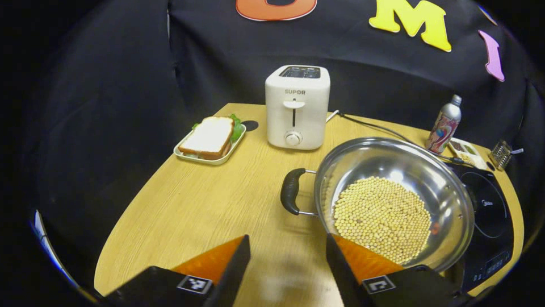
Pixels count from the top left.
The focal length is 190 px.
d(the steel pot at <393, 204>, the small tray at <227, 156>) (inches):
12.8
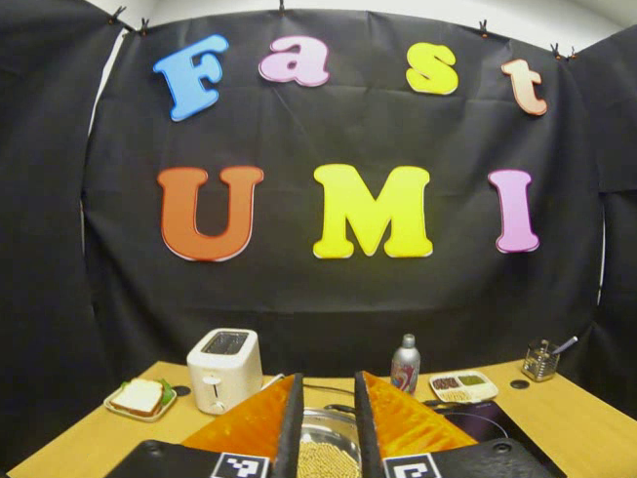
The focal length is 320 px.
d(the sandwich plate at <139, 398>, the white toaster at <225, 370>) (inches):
8.9
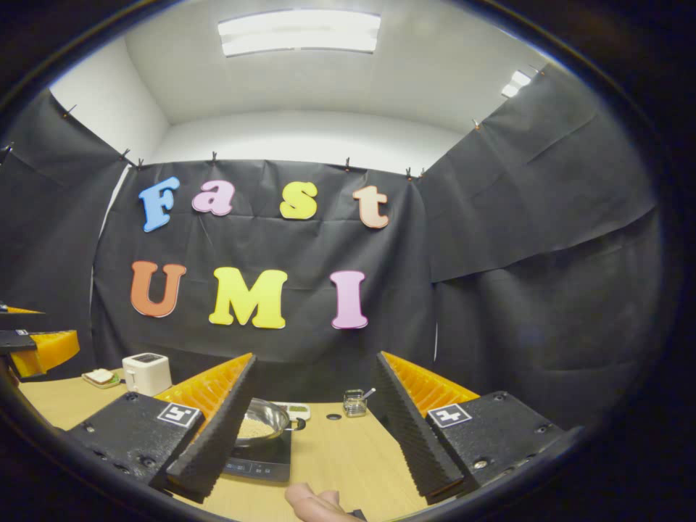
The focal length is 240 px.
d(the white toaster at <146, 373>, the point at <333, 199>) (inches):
52.5
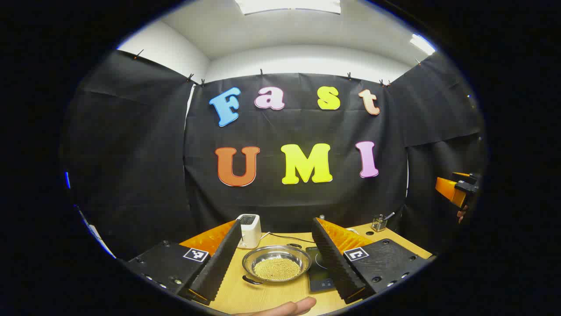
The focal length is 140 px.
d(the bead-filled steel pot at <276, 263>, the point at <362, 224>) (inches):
28.1
